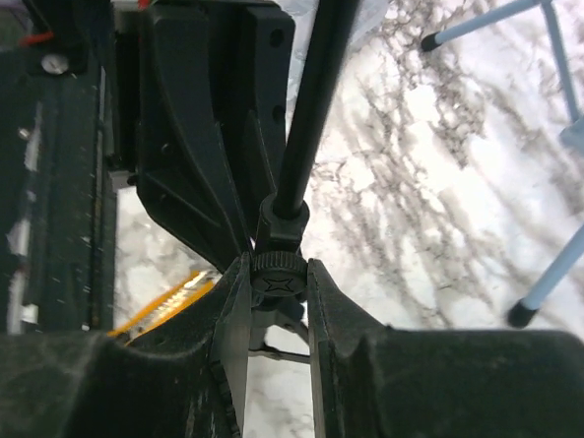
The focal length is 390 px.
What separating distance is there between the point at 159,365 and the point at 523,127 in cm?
51.7

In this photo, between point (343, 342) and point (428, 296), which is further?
point (428, 296)

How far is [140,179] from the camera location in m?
0.187

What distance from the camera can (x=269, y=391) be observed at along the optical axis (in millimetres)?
336

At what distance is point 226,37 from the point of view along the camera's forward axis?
15.9 cm

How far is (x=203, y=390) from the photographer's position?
70mm

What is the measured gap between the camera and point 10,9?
0.515 m

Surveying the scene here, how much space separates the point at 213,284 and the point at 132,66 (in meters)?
0.234

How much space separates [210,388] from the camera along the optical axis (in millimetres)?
75

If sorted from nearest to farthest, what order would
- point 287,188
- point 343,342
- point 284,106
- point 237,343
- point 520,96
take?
point 343,342
point 237,343
point 287,188
point 284,106
point 520,96

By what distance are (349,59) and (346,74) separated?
2.6 centimetres

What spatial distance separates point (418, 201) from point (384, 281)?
99 millimetres

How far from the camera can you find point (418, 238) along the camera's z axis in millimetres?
395

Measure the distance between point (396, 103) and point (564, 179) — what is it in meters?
0.209

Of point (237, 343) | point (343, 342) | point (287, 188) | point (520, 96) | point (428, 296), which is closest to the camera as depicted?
point (343, 342)

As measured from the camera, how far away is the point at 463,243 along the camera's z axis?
394 millimetres

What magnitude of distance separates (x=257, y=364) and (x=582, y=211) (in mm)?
380

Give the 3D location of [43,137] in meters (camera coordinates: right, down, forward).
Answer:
(-0.279, -0.092, 0.434)

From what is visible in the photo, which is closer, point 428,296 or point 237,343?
point 237,343

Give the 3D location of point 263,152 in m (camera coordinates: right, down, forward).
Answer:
(-0.013, -0.030, 0.173)

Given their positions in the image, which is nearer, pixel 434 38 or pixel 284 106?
pixel 284 106

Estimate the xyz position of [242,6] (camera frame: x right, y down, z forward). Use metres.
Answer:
(-0.020, -0.086, 0.156)

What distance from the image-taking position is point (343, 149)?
0.437 m
